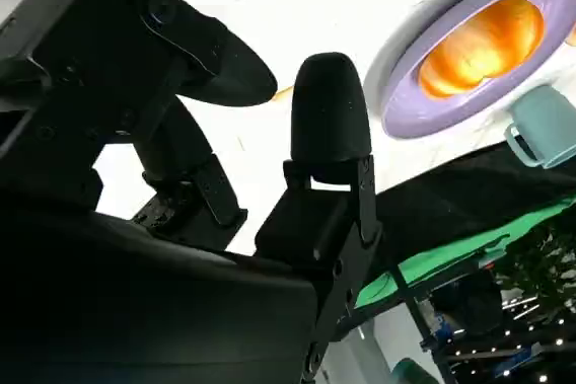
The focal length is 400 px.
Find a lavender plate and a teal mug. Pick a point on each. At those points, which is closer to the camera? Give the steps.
Lavender plate: pixel (427, 112), depth: about 41.2 cm
Teal mug: pixel (547, 127), depth: about 51.3 cm
Depths: 41.2 < 51.3
Answer: lavender plate
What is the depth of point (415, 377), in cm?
140.6
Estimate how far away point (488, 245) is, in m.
1.24
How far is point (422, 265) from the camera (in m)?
1.04
